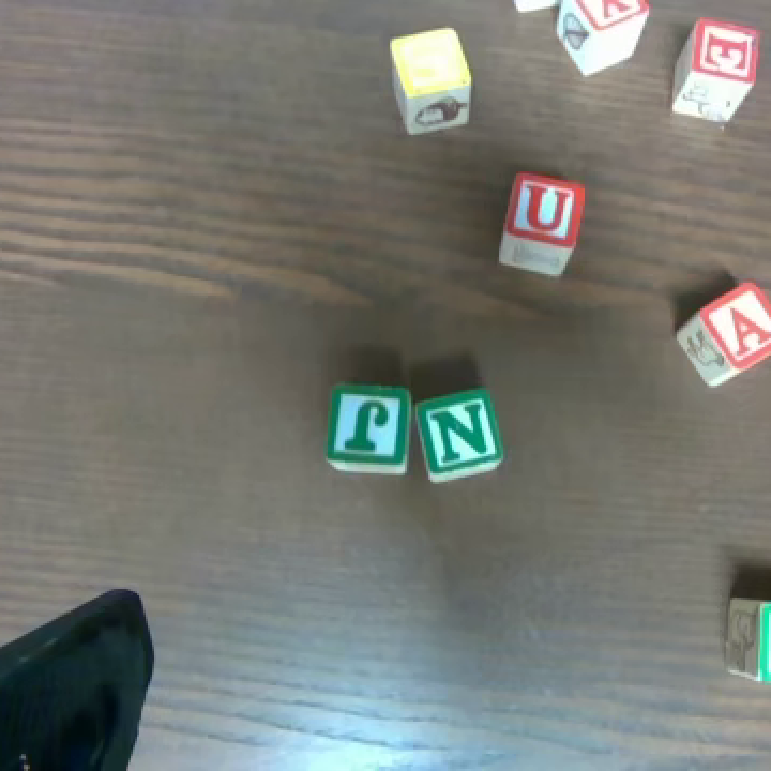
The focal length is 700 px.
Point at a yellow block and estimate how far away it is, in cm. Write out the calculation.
Location: (427, 54)
Edges: (398, 69), (462, 55)
Size in pixels = √((462 - 398)² + (69 - 55)²) = 66 px
True size ≈ 2.9 cm
Depth = focal length · true size / size in pixels = 700 · 2.9 / 66 = 30.8 cm
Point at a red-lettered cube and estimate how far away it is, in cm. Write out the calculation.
Location: (735, 333)
Edges: (711, 303), (752, 366)
Size in pixels = √((752 - 711)² + (366 - 303)²) = 75 px
True size ≈ 3.1 cm
Depth = focal length · true size / size in pixels = 700 · 3.1 / 75 = 28.9 cm
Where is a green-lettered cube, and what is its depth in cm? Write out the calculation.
Location: (369, 407)
Edges: (366, 473), (371, 385)
Size in pixels = √((371 - 366)² + (473 - 385)²) = 88 px
True size ≈ 3.4 cm
Depth = focal length · true size / size in pixels = 700 · 3.4 / 88 = 27.0 cm
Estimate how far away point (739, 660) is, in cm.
27.5
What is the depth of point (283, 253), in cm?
31.1
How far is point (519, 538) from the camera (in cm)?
29.0
